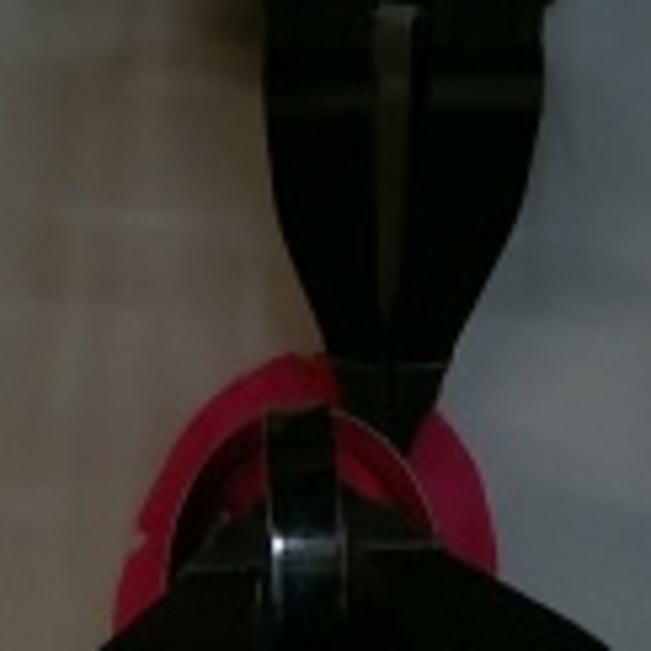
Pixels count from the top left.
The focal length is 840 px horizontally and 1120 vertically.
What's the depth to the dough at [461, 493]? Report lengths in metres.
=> Roughly 0.204 m.
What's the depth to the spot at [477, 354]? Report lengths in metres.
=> Roughly 0.220 m.
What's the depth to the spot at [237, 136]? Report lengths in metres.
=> Roughly 0.226 m.
